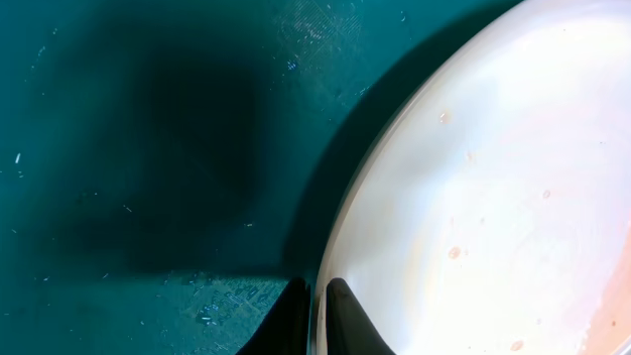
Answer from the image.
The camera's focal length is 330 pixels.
what is distance of pixel [78, 159] to the camera
Use metres. Roughly is fine. Answer: 0.08 metres
What's the as-the-crow-flies distance from pixel [329, 122] to pixel [78, 159], in metres? Roughly is fine. Answer: 0.06 metres
distance from camera to pixel [546, 175], in metres? Roughly is fine. Answer: 0.11 metres
Let me know the depth of pixel [424, 292]. Use metres. Roughly is fine. Answer: 0.11 metres
Distance of pixel [292, 16] from the lens, in metres? Roughly is fine. Answer: 0.08 metres
depth of pixel [329, 122]
Use metres. Roughly is fine. Answer: 0.09 metres
